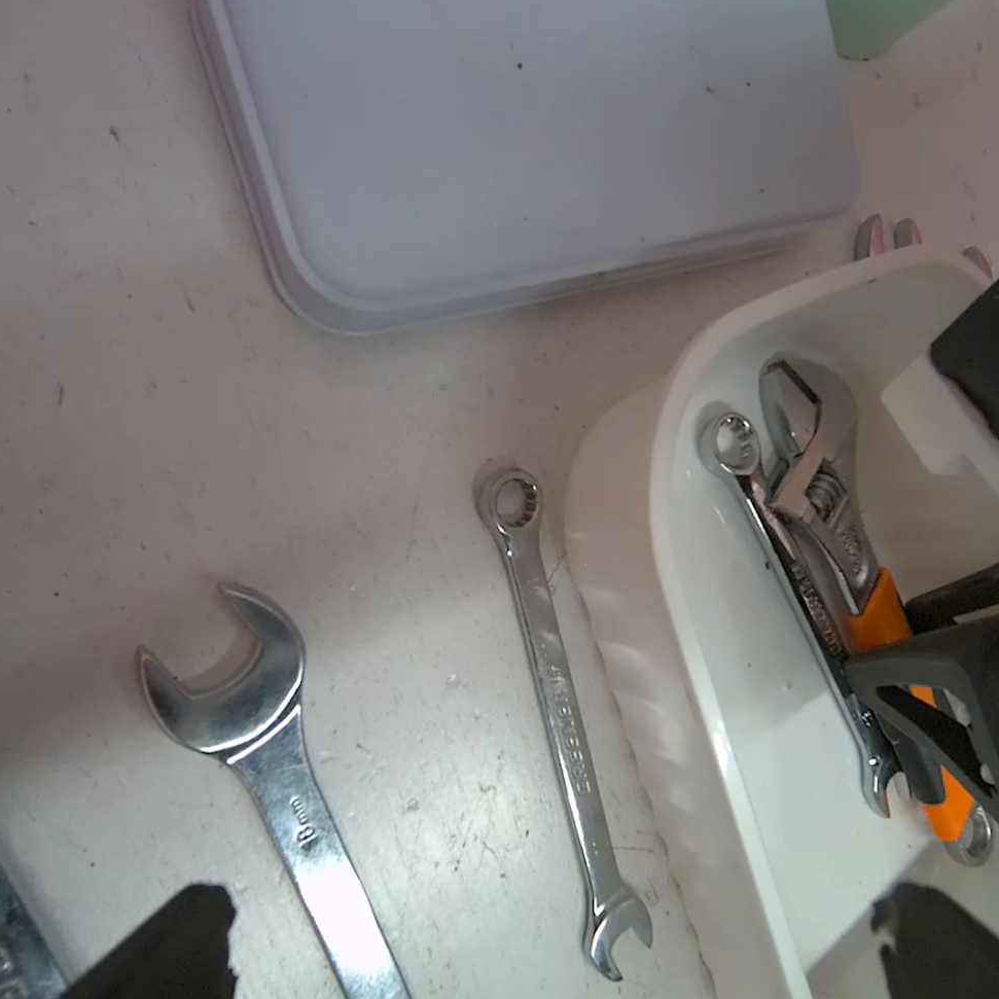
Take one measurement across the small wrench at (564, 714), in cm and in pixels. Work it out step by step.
Real span ≈ 13.9 cm
Opposite edges: (506, 470), (617, 937)
Span in the image = √((617 − 506)² + (937 − 470)²) = 480 px
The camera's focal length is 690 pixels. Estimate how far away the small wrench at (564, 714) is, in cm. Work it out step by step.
Depth = focal length × real span / span in the image = 690 × 13.9 / 480 = 20.0 cm
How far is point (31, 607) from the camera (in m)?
0.150
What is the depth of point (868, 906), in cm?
26.9
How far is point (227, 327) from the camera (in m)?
0.169
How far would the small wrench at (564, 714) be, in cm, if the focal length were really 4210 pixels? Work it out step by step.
Depth = focal length × real span / span in the image = 4210 × 13.9 / 480 = 121.9 cm
